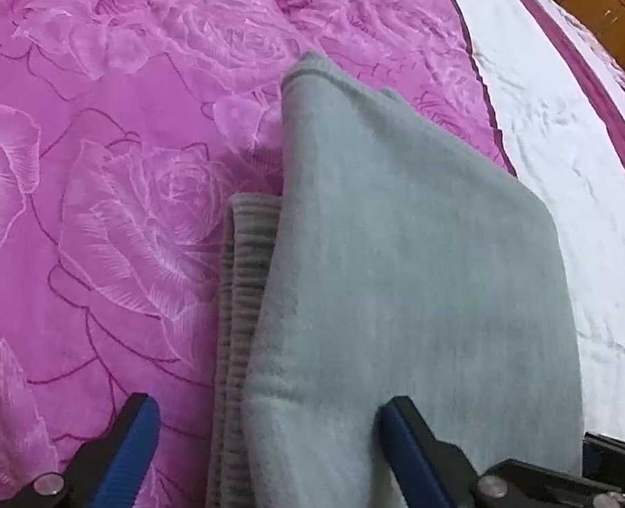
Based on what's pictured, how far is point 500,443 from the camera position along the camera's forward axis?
0.123 meters

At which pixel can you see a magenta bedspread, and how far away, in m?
(13, 170), 0.118 m

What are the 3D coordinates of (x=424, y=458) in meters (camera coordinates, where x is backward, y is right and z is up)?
(-0.083, 0.026, -0.045)

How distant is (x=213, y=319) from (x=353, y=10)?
12.44 inches

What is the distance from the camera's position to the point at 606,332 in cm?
24.6

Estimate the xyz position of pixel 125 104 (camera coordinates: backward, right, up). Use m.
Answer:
(-0.160, -0.079, 0.067)

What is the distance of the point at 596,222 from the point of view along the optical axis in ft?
1.036

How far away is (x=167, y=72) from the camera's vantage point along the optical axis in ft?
0.613

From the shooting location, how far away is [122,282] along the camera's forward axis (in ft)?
0.388

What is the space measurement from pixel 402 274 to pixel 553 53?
703 millimetres

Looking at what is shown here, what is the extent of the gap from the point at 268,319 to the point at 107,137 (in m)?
0.101

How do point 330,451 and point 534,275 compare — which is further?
point 534,275

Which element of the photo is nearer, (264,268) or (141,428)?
(141,428)

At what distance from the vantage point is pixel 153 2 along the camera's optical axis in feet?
0.720

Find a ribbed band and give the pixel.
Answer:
[234,340]

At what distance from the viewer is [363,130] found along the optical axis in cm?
13.7

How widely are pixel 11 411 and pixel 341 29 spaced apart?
1.031 ft

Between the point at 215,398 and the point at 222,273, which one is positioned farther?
the point at 222,273

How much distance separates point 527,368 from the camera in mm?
139
